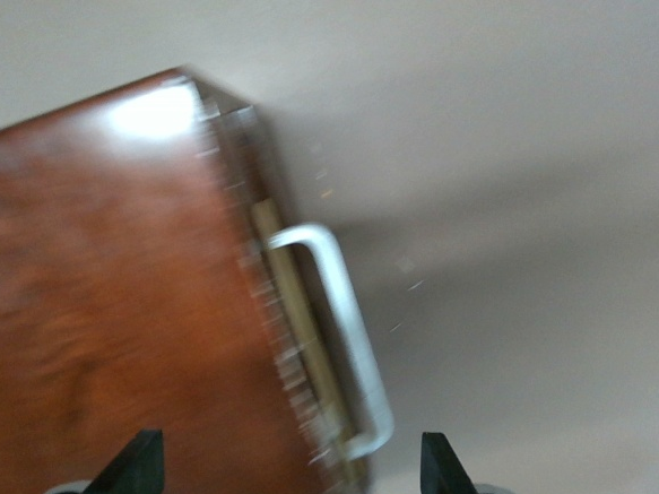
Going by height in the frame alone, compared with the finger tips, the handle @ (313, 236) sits higher.
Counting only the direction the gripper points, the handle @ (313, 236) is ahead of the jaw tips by 0.110 m.
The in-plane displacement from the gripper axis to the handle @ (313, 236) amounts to 0.006 m right and 0.077 m up.
